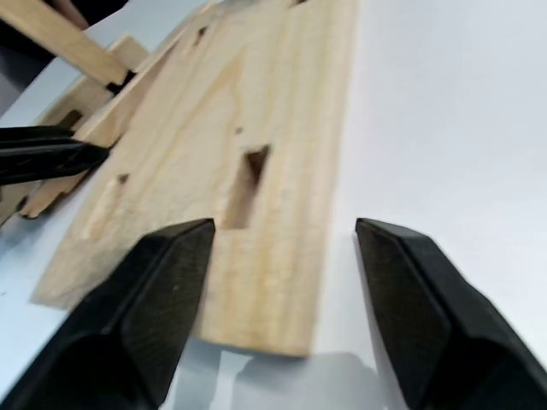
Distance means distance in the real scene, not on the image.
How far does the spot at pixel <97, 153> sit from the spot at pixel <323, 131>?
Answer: 19.6 cm
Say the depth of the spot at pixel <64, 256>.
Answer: The camera is 14.5 cm from the spot at pixel <64, 256>.
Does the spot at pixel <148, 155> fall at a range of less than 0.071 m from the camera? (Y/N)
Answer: N
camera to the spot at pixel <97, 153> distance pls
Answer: It's roughly 21.2 cm from the lens.
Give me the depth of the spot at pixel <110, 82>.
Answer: Roughly 23.8 cm from the viewpoint.
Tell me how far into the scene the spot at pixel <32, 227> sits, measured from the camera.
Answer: Depth: 23.3 cm.
